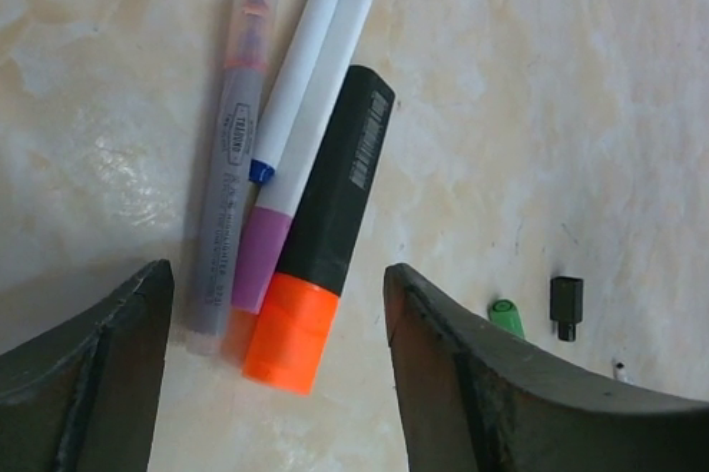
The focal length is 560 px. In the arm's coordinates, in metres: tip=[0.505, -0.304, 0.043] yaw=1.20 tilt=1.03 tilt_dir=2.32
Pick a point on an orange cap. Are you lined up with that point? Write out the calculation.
Orange cap: pixel (300, 309)
Where the gripper would land if it went straight down: (249, 273)
Error right in the picture ≈ 0.015 m
Error up in the picture ≈ -0.011 m
Picture right, in the arm's axes = (cos(yaw), sin(yaw)) = (cos(1.20), sin(1.20)) = (0.362, 0.932)
Picture up, in the arm's axes = (-sin(yaw), cos(yaw)) = (-0.932, 0.362)
Move = error right × picture right + error up × picture up = 0.015 × (0.362, 0.932) + (-0.011) × (-0.932, 0.362) = (0.016, 0.010) m
Goal = tip + move = (0.505, -0.304) + (0.016, 0.010) = (0.521, -0.294) m
Length of the move = √(0.016² + 0.010²) = 0.019 m
Lined up (within 0.02 m)? 0.019 < 0.02, so yes
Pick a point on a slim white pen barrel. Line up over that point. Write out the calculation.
Slim white pen barrel: pixel (277, 120)
Where the gripper would land if it went straight down: (249, 273)
Error right in the picture ≈ 0.010 m
Error up in the picture ≈ 0.044 m
Picture right, in the arm's axes = (cos(yaw), sin(yaw)) = (cos(1.20), sin(1.20)) = (0.362, 0.932)
Picture up, in the arm's axes = (-sin(yaw), cos(yaw)) = (-0.932, 0.362)
Move = error right × picture right + error up × picture up = 0.010 × (0.362, 0.932) + 0.044 × (-0.932, 0.362) = (-0.037, 0.025) m
Goal = tip + move = (0.505, -0.304) + (-0.037, 0.025) = (0.468, -0.279) m
Length of the move = √((-0.037)² + 0.025²) = 0.045 m
Already lined up (within 0.02 m)? 0.045 ≥ 0.02, so no
